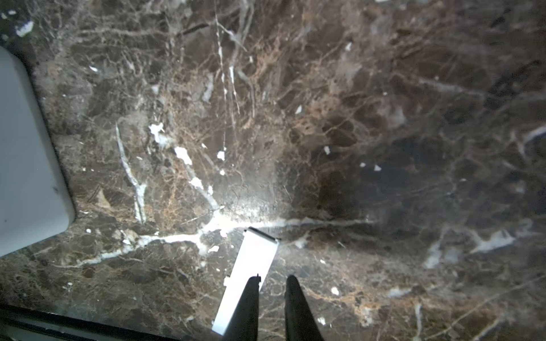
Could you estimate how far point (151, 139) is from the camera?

13.5 centimetres.

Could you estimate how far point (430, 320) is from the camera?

12.2 centimetres.

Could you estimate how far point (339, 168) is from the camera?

11.3 centimetres.

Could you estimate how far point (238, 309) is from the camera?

7.1 centimetres.

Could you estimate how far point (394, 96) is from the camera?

10.0 centimetres.

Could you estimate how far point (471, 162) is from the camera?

9.9 centimetres.

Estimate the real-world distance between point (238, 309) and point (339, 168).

8.4 centimetres.

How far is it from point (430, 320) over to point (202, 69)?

20.6 centimetres.

